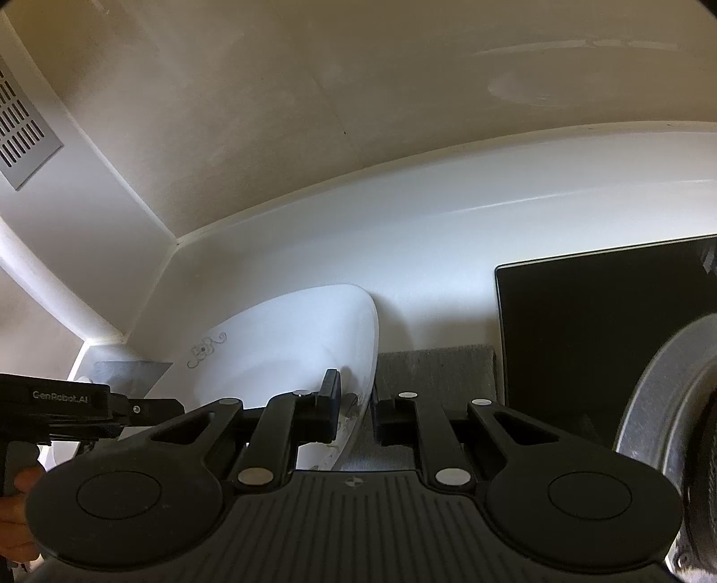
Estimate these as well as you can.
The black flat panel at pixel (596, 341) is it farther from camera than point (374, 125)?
no
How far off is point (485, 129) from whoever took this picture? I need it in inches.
8.8 inches
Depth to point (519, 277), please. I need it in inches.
8.2 inches
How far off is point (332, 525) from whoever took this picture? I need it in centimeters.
4.5 centimeters
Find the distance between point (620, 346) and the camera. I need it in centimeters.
14.7 centimeters
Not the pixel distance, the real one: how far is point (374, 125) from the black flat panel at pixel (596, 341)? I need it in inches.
8.6 inches
